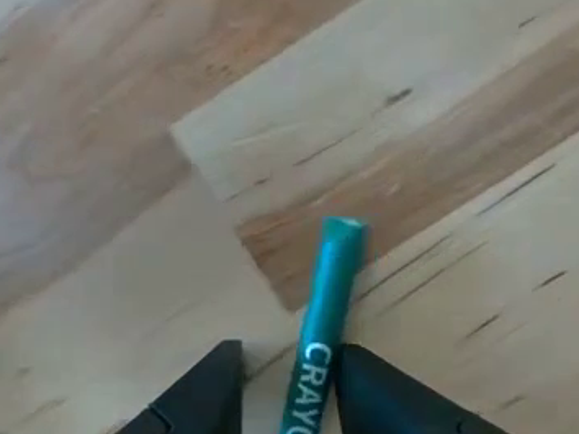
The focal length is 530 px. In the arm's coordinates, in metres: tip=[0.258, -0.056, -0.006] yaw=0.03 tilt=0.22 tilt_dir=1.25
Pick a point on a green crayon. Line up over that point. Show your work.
Green crayon: pixel (318, 308)
Going straight down, the gripper lands at: (296, 372)
Error right in the image: about 0.003 m
Error up in the image: about 0.014 m
Image right, in the arm's axes = (cos(yaw), sin(yaw)) = (cos(0.03), sin(0.03)) = (1.000, 0.030)
Image up, in the arm's axes = (-sin(yaw), cos(yaw)) = (-0.030, 1.000)
Move = error right * image right + error up * image up = 0.003 * (1.000, 0.030) + 0.014 * (-0.030, 1.000) = (0.003, 0.014) m
New position = tip + move = (0.258, -0.056) + (0.003, 0.014) = (0.261, -0.042) m
Length of the move = sqrt(0.003^2 + 0.014^2) = 0.014 m
Lined up already (within 0.02 m)? 0.014 < 0.02, so yes
